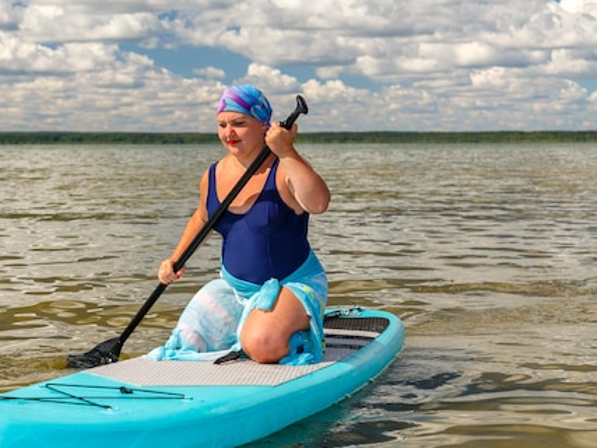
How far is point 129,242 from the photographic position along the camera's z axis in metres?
15.7

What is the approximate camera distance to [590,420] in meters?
5.83

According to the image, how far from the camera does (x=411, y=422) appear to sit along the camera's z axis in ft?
19.1

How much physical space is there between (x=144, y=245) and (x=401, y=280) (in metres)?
5.22

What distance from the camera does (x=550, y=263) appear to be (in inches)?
512

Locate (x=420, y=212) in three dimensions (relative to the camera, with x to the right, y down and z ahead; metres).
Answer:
(2.65, -0.26, 21.33)

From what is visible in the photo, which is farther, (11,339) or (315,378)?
(11,339)

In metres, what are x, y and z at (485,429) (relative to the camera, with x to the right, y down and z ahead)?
(1.09, 1.19, 5.68)

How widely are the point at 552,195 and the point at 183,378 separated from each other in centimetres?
2305

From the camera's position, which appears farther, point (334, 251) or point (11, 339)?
point (334, 251)

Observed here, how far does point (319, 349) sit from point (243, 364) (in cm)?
56

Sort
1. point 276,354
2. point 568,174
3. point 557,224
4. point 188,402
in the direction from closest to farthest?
point 188,402, point 276,354, point 557,224, point 568,174

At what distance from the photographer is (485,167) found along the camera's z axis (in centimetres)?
5237

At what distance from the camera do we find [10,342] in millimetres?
8158

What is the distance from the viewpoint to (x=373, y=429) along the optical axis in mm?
5667

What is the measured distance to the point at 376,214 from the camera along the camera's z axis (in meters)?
20.7

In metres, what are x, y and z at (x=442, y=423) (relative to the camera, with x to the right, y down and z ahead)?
(0.85, 1.18, 5.79)

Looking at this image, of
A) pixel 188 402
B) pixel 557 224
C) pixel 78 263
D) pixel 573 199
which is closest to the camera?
pixel 188 402

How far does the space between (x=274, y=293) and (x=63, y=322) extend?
3.58 m

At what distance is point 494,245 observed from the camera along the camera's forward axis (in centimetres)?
1509

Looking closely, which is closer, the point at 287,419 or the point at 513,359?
the point at 287,419

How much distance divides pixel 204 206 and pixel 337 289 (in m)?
4.59

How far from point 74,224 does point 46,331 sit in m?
10.4
